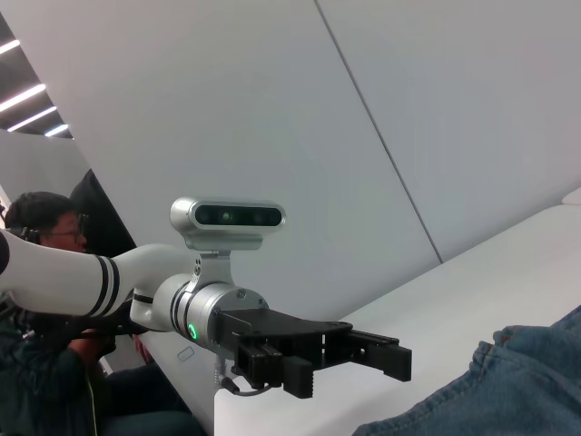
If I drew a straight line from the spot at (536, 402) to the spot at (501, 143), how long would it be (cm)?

51.4

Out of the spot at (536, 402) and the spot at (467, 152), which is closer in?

spot at (536, 402)

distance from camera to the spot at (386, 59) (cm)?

80.4

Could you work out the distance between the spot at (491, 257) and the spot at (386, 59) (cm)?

32.0

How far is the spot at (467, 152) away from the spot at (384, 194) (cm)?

14.3

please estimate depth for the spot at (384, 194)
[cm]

82.8

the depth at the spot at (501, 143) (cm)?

84.2

